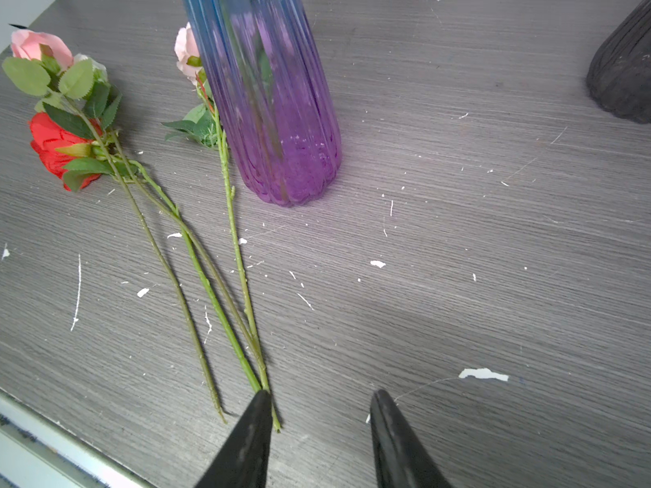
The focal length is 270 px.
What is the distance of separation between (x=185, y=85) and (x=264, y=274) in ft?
0.994

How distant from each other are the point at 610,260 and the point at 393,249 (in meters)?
0.175

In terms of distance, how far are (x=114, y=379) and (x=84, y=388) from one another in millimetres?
28

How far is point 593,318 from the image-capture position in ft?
0.696

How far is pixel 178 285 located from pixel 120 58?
40.1 centimetres

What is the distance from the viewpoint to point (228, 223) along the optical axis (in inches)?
11.34

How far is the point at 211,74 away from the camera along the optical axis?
0.184 meters

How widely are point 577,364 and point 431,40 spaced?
36.8 centimetres

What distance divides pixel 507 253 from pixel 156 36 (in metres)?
0.580

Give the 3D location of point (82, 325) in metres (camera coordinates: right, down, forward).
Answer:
(-0.235, 0.075, 0.262)

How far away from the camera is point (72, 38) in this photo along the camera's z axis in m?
0.479

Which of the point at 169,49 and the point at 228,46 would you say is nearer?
the point at 228,46

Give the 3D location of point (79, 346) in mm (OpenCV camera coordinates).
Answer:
(-232, 91, 255)

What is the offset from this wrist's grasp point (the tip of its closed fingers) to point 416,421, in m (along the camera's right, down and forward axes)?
(0.068, 0.071, 0.106)

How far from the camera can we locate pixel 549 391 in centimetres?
19.7

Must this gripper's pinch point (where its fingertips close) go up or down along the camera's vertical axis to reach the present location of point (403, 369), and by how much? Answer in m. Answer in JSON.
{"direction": "down", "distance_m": 0.042}

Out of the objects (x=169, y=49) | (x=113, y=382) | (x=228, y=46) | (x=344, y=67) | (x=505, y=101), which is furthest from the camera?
(x=169, y=49)

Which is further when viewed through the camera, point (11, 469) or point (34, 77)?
point (34, 77)

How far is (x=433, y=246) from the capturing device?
0.821 feet

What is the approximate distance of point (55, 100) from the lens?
31.8 cm

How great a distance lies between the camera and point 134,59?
16.83 inches

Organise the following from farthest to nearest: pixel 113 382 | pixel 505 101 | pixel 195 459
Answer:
pixel 505 101 → pixel 113 382 → pixel 195 459

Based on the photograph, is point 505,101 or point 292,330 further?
point 505,101

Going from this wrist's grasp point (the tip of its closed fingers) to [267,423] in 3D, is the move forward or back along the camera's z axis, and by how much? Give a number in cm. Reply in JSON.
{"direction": "back", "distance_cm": 2.0}

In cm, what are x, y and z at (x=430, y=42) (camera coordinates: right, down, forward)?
(13.5, -24.4, 35.7)

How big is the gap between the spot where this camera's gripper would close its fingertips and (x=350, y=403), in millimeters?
133

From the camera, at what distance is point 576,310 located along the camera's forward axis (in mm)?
216
